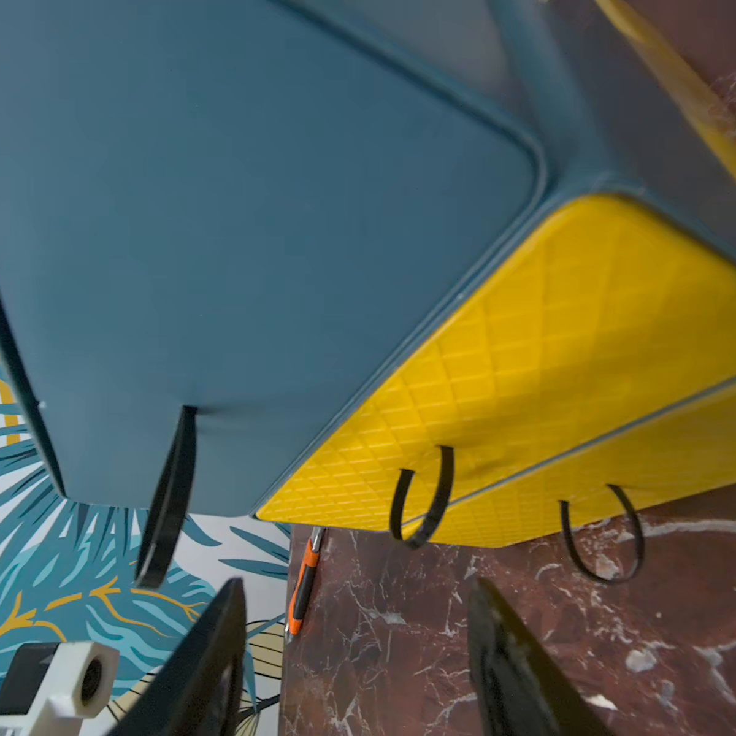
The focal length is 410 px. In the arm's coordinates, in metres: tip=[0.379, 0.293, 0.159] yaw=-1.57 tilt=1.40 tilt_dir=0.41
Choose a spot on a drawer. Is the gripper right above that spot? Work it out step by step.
Drawer: at (615, 318)
Going straight down, the gripper lands at: (356, 598)
Error right in the image ≈ 0.066 m
Error up in the image ≈ 0.034 m
Image right, in the arm's axes = (cos(yaw), sin(yaw)) = (cos(-1.57), sin(-1.57)) = (0.001, -1.000)
Image up, in the arm's axes = (-sin(yaw), cos(yaw)) = (1.000, 0.001)
Move = error right * image right + error up * image up = 0.066 * (0.001, -1.000) + 0.034 * (1.000, 0.001) = (0.034, -0.066) m
Goal = tip + move = (0.379, 0.293) + (0.034, -0.066) = (0.413, 0.227) m
Length of the move = sqrt(0.034^2 + (-0.066)^2) = 0.074 m
Lined up (within 0.02 m)? 0.074 >= 0.02, so no
